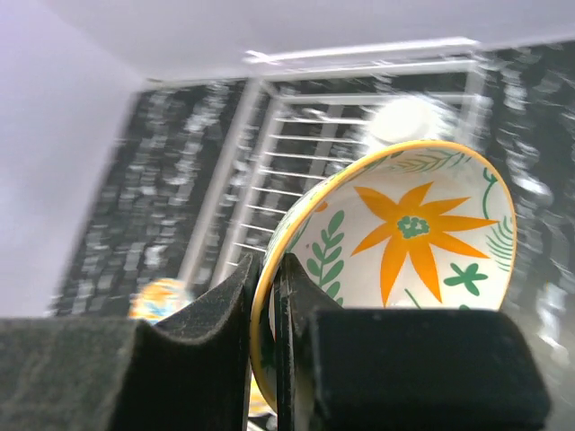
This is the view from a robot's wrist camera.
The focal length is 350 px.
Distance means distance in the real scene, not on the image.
### Can you measure point (212,250) to point (142,76)? Roughly is fine. Spell it out.
twenty inches

### Checking: how far is point (142,76) from my camera right now? Roughly is fine. Spell it out.
thirty-two inches

### checking depth order, point (415,166) or point (212,250) nearer the camera?
point (415,166)

### When you look at this photo, can you tell me which of the two, point (441,124) or point (268,307), is positioned farther away from the camera that took it?
point (441,124)

### How far is point (422,118) from me, looking through this camera? Roughly is fine. Spell it out.
thirteen inches

### How far is point (132,254) from where the picture was taken? Roughly is fine. Spell it out.
twenty-five inches

